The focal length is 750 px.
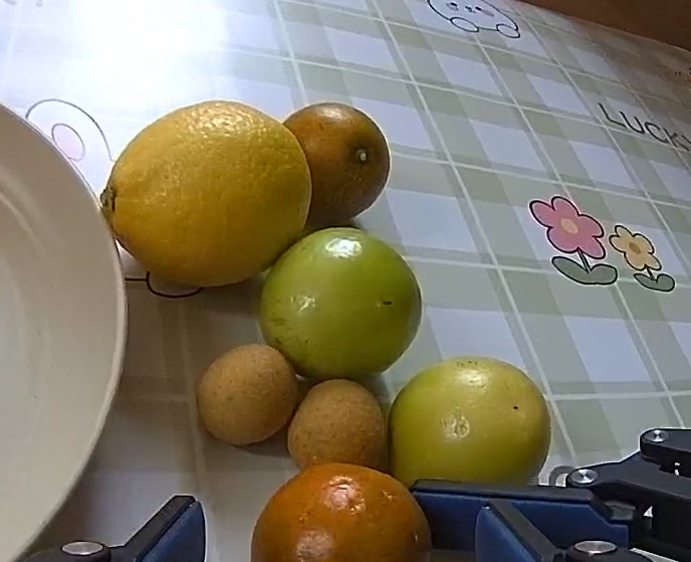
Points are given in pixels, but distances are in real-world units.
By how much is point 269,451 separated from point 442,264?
113 mm

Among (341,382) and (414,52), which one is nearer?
(341,382)

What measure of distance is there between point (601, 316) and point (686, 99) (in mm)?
315

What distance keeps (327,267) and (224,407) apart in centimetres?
4.7

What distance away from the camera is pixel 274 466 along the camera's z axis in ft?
0.667

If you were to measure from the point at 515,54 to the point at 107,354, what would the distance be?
0.352 metres

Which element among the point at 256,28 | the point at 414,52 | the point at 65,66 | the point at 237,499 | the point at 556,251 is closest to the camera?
the point at 237,499

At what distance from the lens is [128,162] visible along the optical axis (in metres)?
0.200

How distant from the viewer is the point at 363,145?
25.1cm

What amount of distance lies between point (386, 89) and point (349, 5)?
0.266 ft

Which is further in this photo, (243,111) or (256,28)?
(256,28)

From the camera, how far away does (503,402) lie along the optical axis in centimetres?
19.3

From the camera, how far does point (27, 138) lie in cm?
21.0

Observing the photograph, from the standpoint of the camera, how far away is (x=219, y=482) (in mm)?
195

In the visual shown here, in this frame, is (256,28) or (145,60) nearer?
(145,60)

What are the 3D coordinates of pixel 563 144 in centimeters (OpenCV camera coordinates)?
(11.7, -7.5, 38.8)

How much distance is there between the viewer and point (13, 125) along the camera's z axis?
211 mm

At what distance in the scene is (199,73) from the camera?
31.1 centimetres

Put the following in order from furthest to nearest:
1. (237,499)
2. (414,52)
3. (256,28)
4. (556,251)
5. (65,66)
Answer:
(414,52) → (256,28) → (556,251) → (65,66) → (237,499)

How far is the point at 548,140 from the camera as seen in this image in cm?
38.5

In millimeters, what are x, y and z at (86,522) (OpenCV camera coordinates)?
(-65, 60, 173)

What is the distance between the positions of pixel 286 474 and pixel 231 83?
7.07 inches

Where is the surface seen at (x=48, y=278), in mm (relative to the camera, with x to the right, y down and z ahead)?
(-83, -1, 198)
